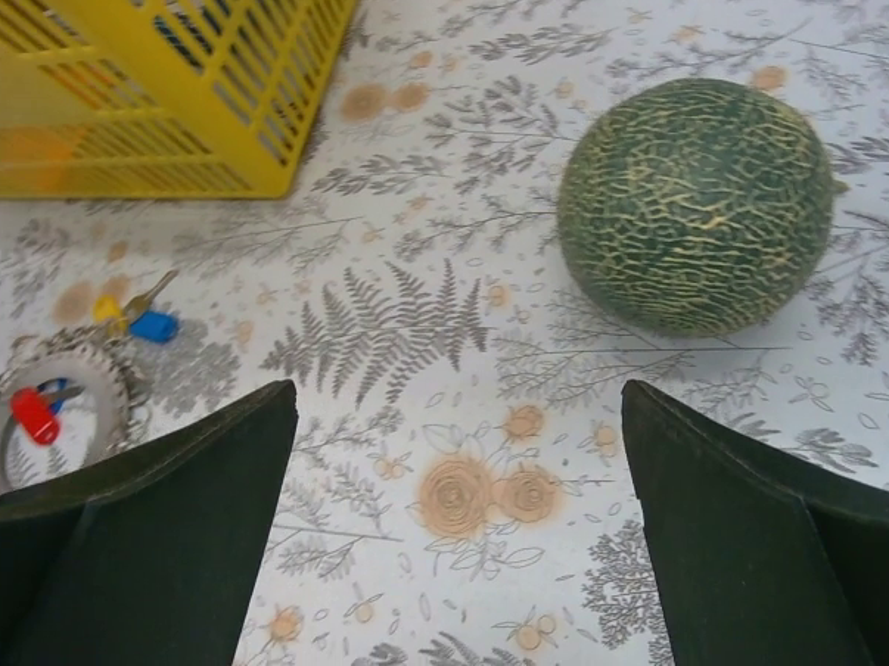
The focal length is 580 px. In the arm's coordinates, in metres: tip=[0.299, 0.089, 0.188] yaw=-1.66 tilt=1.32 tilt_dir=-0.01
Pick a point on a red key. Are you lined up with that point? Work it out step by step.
Red key: pixel (30, 408)
Going straight down, the gripper lands at: (561, 492)
Offset right in the picture ~ -0.382 m
Offset up in the picture ~ 0.070 m
Picture right, in the arm's axes = (cos(yaw), sin(yaw)) = (cos(-1.66), sin(-1.66)) = (-0.089, -0.996)
Picture up, in the arm's axes = (-sin(yaw), cos(yaw)) = (0.996, -0.089)
Move = offset right * picture right + offset up * picture up = -0.382 * (-0.089, -0.996) + 0.070 * (0.996, -0.089) = (0.104, 0.374) m
New position = tip + move = (0.299, 0.089) + (0.104, 0.374) = (0.403, 0.463) m
Length of the move = sqrt(0.104**2 + 0.374**2) = 0.388 m
Lined up (within 0.02 m)? 0.388 >= 0.02, so no
